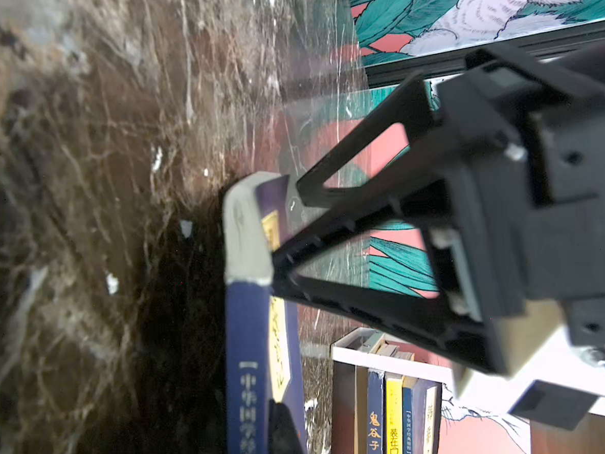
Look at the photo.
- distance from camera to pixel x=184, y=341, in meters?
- approx. 0.114 m
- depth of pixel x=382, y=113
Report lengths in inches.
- approx. 6.7 in
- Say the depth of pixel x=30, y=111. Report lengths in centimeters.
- approx. 6.3 cm
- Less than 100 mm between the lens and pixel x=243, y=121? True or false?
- false
